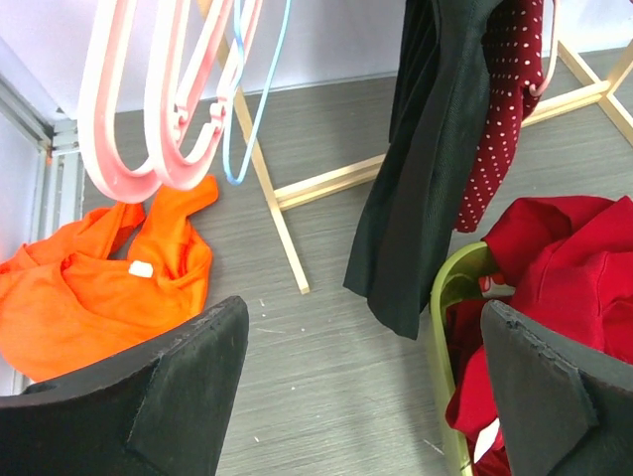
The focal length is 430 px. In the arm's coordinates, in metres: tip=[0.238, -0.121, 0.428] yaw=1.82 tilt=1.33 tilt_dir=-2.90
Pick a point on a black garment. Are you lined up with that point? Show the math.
Black garment: at (440, 110)
Where the gripper would land if lowered straight down: (349, 405)
Error right in the picture ≈ 0.048 m
Error up in the picture ≈ 0.140 m
Picture right, in the arm's axes = (cos(yaw), sin(yaw)) = (cos(1.82), sin(1.82)) = (-0.247, 0.969)
Picture up, in the arm's axes = (-sin(yaw), cos(yaw)) = (-0.969, -0.247)
Move = error right × picture right + error up × picture up = 0.048 × (-0.247, 0.969) + 0.140 × (-0.969, -0.247) = (-0.148, 0.012) m
Target = tip + move = (0.238, -0.121) + (-0.148, 0.012) = (0.090, -0.109) m
Length of the move = √((-0.148)² + 0.012²) = 0.148 m
Lined up (within 0.02 m)? 0.148 ≥ 0.02, so no
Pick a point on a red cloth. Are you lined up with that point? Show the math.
Red cloth: at (600, 261)
Where the gripper would land if lowered straight down: (349, 405)
Error right in the picture ≈ 0.198 m
Error up in the picture ≈ 0.087 m
Picture right, in the arm's axes = (cos(yaw), sin(yaw)) = (cos(1.82), sin(1.82)) = (-0.247, 0.969)
Picture up, in the arm's axes = (-sin(yaw), cos(yaw)) = (-0.969, -0.247)
Move = error right × picture right + error up × picture up = 0.198 × (-0.247, 0.969) + 0.087 × (-0.969, -0.247) = (-0.133, 0.170) m
Target = tip + move = (0.238, -0.121) + (-0.133, 0.170) = (0.105, 0.049) m
Length of the move = √((-0.133)² + 0.170²) = 0.216 m
Lined up (within 0.02 m)? 0.216 ≥ 0.02, so no
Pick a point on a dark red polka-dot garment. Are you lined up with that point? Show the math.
Dark red polka-dot garment: at (515, 21)
Where the gripper would land if lowered straight down: (349, 405)
Error right in the picture ≈ 0.118 m
Error up in the picture ≈ 0.248 m
Picture right, in the arm's axes = (cos(yaw), sin(yaw)) = (cos(1.82), sin(1.82)) = (-0.247, 0.969)
Picture up, in the arm's axes = (-sin(yaw), cos(yaw)) = (-0.969, -0.247)
Move = error right × picture right + error up × picture up = 0.118 × (-0.247, 0.969) + 0.248 × (-0.969, -0.247) = (-0.269, 0.053) m
Target = tip + move = (0.238, -0.121) + (-0.269, 0.053) = (-0.031, -0.068) m
Length of the move = √((-0.269)² + 0.053²) = 0.274 m
Lined up (within 0.02 m)? 0.274 ≥ 0.02, so no
